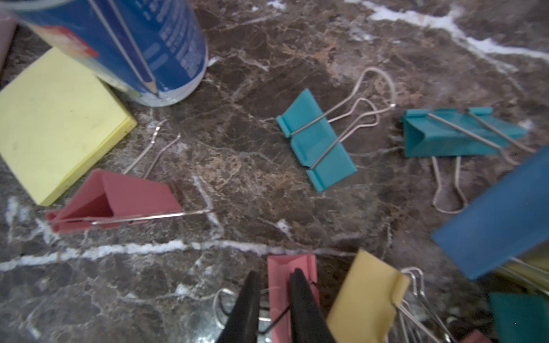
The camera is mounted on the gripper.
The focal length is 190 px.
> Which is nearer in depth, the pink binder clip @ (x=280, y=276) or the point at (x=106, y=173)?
point at (x=106, y=173)
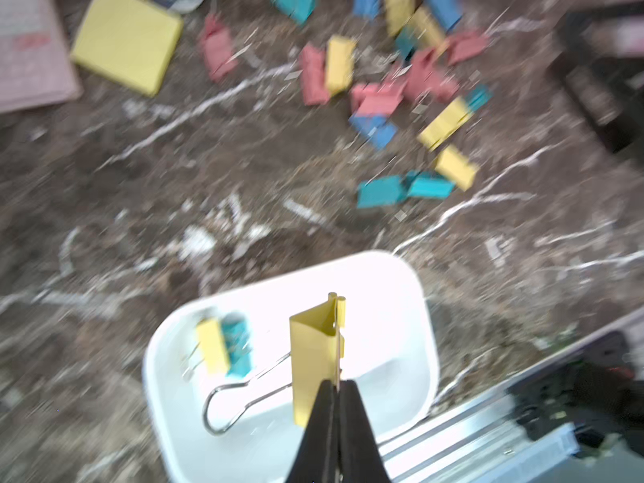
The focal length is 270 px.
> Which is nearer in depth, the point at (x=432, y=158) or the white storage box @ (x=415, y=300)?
white storage box @ (x=415, y=300)
